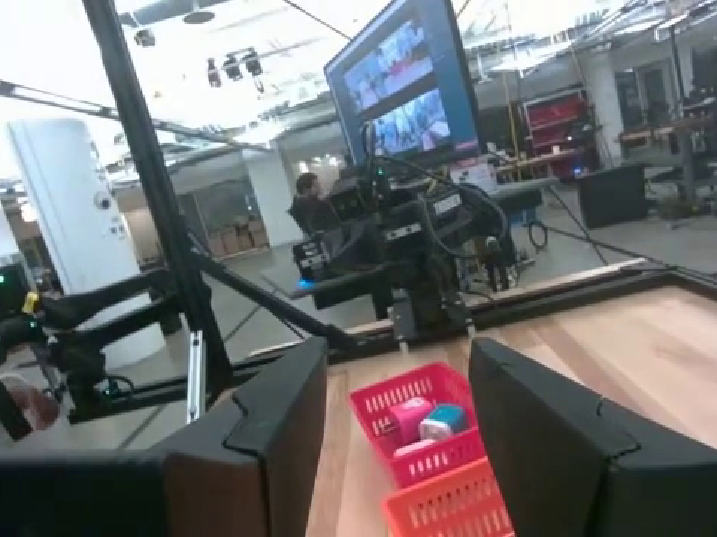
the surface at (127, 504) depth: 3.5 centimeters
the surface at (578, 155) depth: 421.6 centimeters
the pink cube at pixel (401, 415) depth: 49.2 centimeters
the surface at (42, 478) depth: 3.5 centimeters
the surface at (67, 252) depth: 283.8 centimeters
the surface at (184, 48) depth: 431.9 centimeters
